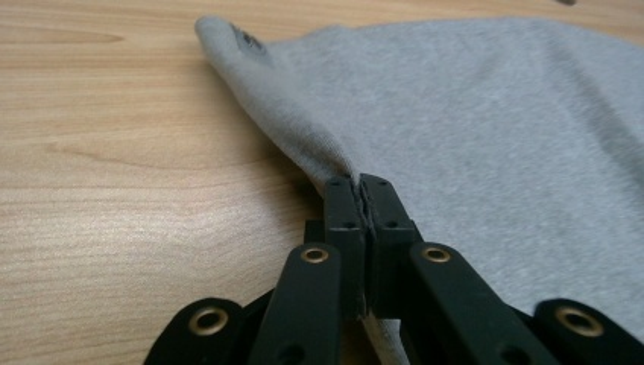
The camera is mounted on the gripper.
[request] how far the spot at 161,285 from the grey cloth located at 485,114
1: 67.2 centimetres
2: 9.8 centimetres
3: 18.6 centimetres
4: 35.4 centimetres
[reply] 3
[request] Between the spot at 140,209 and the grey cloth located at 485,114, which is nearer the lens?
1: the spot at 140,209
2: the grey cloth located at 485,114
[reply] 1
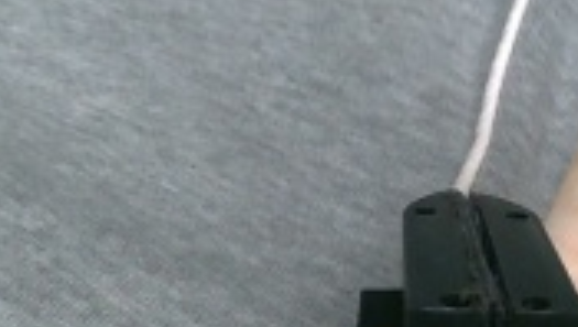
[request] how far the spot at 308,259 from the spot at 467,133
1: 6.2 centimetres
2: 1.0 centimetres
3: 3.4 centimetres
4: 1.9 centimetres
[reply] 3
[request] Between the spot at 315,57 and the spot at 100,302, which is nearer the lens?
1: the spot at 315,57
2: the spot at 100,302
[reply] 2
